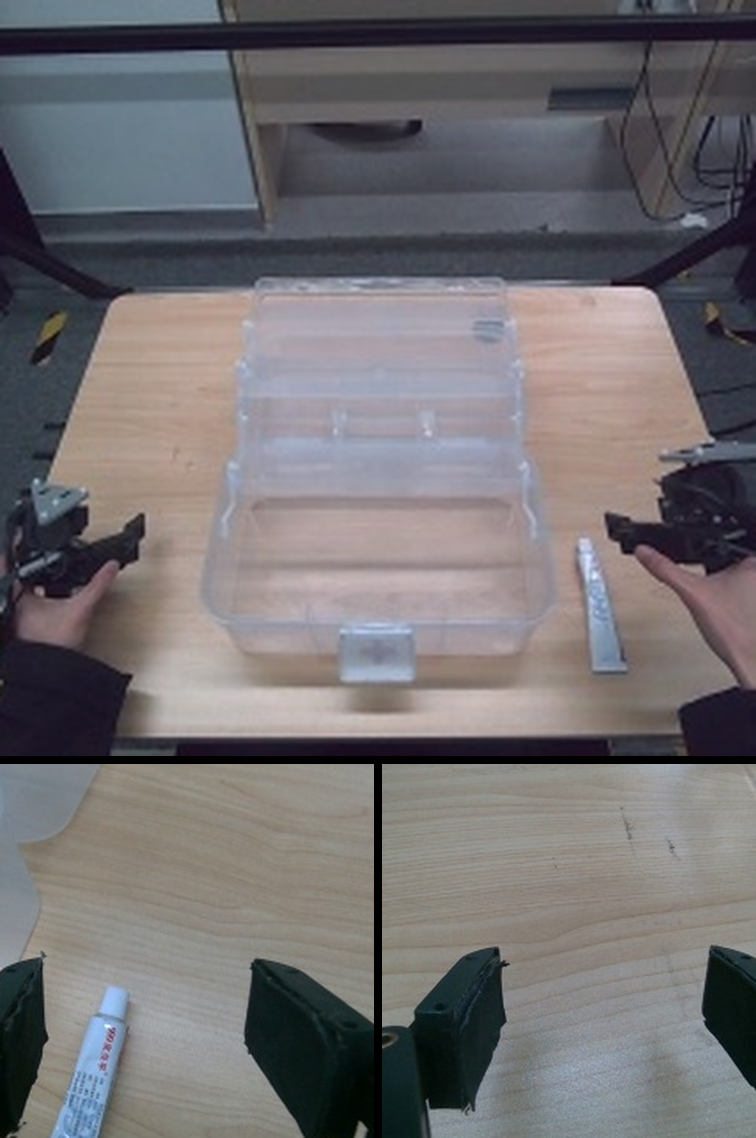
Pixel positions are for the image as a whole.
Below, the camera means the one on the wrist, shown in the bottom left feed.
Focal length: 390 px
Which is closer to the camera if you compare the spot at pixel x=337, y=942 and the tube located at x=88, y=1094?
tube located at x=88, y=1094
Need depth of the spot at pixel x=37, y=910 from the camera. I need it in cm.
23.3
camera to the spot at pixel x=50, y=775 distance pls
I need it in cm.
27.4
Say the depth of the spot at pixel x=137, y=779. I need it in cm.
28.1
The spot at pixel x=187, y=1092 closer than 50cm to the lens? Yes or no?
yes
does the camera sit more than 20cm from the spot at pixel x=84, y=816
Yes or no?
yes
